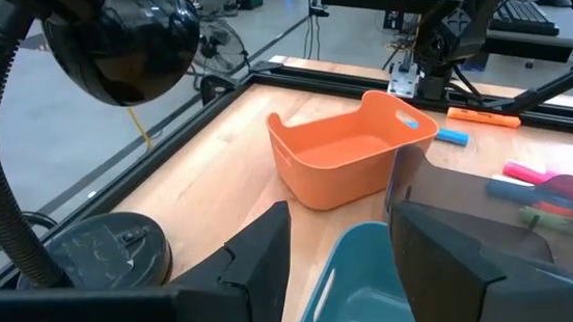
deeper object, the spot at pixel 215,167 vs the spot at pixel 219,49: The spot at pixel 219,49.
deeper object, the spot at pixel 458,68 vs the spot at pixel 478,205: The spot at pixel 458,68.
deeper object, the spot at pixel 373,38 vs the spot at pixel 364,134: The spot at pixel 373,38.
